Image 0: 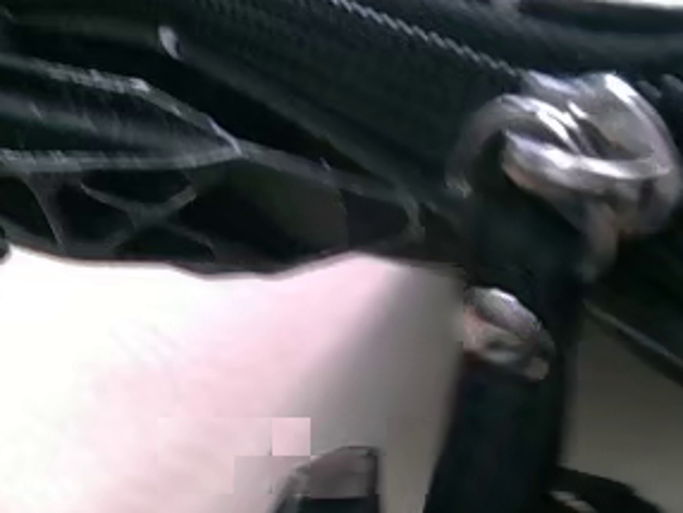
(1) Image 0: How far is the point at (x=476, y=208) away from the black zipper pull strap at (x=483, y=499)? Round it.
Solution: 2 cm
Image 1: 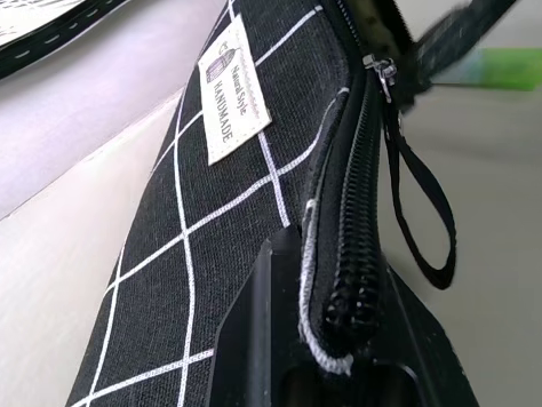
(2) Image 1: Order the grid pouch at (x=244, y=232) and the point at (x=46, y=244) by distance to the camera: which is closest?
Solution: The grid pouch at (x=244, y=232)
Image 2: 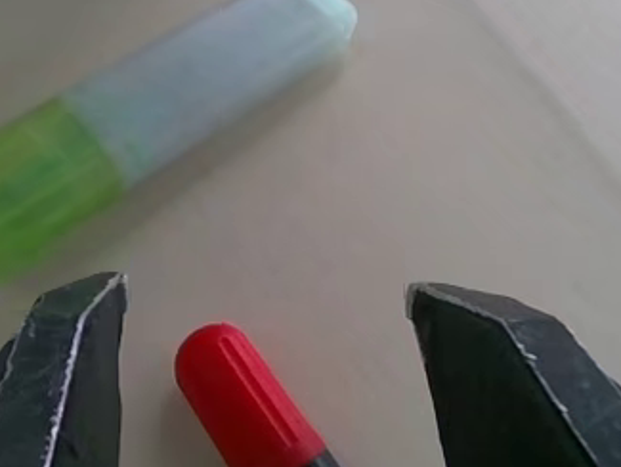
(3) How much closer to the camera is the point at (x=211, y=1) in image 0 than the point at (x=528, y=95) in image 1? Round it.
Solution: 17 cm
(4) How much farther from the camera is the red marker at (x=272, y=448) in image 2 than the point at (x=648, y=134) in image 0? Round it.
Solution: 6 cm
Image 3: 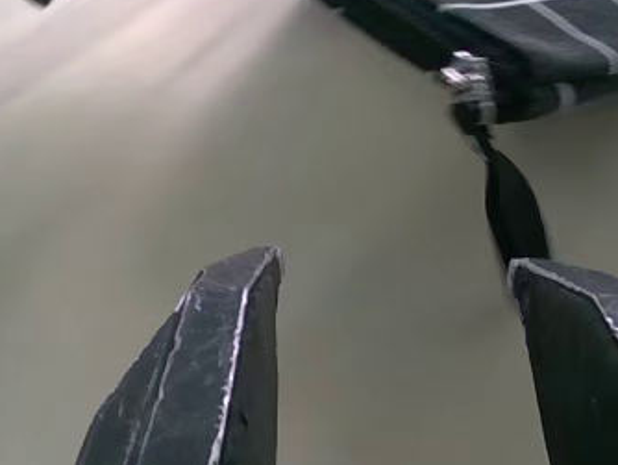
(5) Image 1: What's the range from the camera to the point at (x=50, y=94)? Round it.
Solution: 27 cm
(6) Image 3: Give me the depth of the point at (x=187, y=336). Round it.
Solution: 7 cm
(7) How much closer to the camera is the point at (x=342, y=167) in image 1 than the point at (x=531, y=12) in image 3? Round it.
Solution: 8 cm
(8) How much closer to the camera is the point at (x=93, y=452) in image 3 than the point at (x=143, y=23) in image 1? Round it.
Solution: 29 cm
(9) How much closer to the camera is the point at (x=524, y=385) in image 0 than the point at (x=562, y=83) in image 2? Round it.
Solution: 12 cm
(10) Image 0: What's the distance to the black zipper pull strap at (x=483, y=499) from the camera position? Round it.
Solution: 7 cm
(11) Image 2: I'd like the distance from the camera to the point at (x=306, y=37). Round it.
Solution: 18 cm
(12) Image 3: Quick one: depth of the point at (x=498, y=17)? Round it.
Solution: 15 cm
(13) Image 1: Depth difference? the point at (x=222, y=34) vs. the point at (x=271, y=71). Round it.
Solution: 4 cm
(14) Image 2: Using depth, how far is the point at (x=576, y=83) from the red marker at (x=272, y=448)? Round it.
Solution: 12 cm
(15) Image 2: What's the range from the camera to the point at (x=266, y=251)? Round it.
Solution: 15 cm
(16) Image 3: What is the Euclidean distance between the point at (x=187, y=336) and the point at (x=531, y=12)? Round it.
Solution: 13 cm
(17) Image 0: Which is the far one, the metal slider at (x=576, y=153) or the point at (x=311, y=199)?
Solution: The point at (x=311, y=199)
